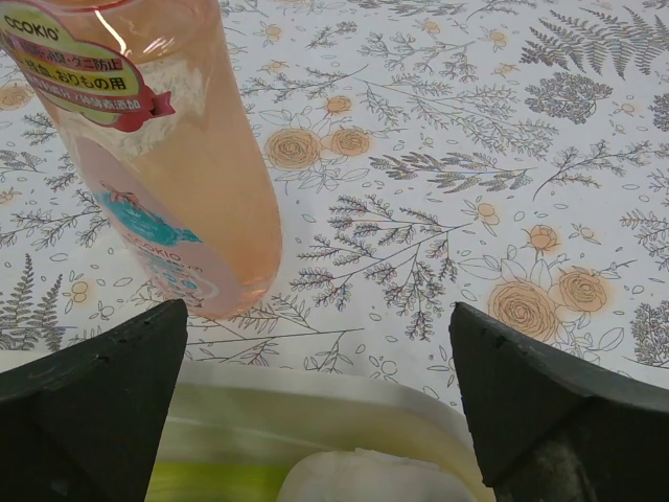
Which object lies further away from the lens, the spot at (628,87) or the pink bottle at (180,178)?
the spot at (628,87)
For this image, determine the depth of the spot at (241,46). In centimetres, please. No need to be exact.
roughly 37 cm
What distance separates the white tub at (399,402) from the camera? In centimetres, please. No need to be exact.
roughly 14 cm
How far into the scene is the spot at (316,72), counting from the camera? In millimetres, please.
roughly 360 mm
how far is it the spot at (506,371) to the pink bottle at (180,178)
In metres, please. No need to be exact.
roughly 0.11 m
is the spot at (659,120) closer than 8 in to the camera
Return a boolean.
false
